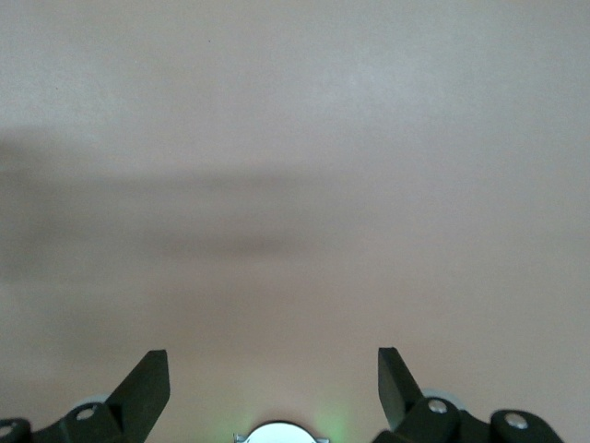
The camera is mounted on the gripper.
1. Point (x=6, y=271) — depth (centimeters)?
approx. 62.9 cm
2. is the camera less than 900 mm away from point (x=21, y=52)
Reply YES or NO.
YES
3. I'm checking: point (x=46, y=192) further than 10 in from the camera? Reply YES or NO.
YES
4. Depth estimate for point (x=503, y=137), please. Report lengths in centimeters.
approx. 52.8 cm
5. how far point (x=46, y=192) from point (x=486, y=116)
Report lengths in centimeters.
approx. 70.5 cm
